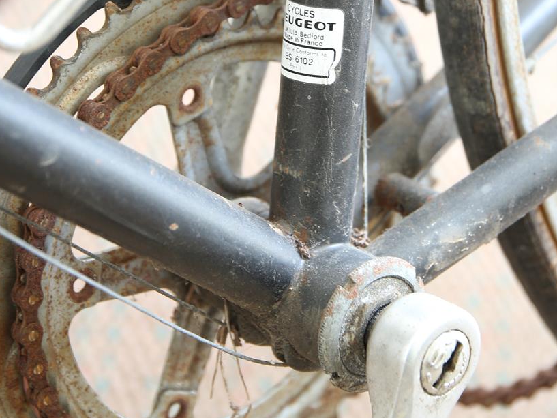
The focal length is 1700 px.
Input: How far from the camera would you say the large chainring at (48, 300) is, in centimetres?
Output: 60.3
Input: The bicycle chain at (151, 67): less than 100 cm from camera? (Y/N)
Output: Y
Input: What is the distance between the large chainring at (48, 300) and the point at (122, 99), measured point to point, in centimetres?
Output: 7.6
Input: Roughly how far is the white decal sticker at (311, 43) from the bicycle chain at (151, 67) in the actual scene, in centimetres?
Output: 6.5
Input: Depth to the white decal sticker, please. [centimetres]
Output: 57.2
